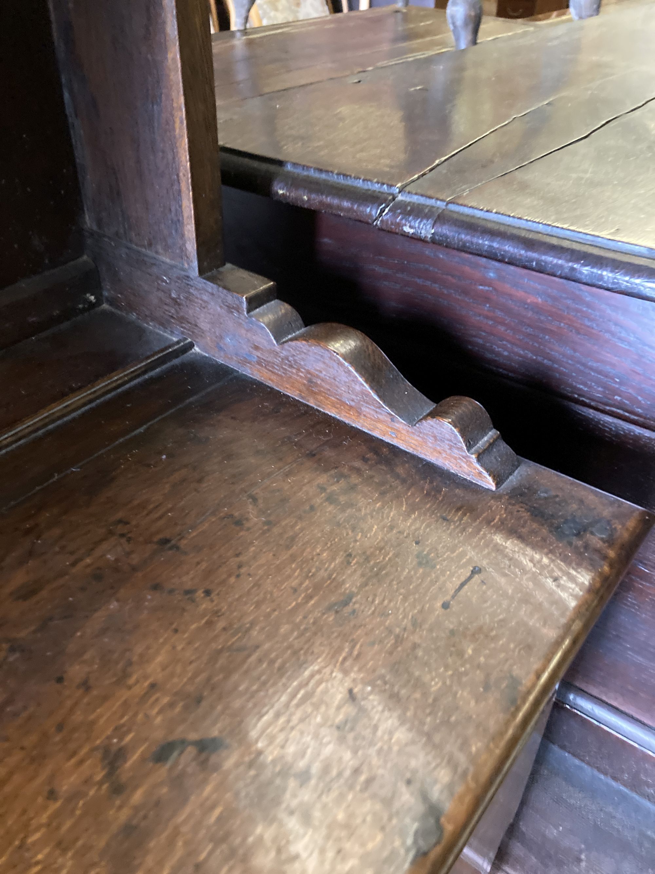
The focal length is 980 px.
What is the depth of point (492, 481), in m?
0.46
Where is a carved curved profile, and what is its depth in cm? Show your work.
Position in the image: (356, 383)
Opposite edges: (204, 278), (511, 472)
Size in the image = sqrt((511 - 204)^2 + (472 - 278)^2) = 363 px
Actual size ≈ 18.0 cm
Distance = focal length * actual size / size in the image = 980 * 18.0 / 363 = 48.6 cm
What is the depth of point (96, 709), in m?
0.39
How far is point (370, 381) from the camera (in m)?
0.48
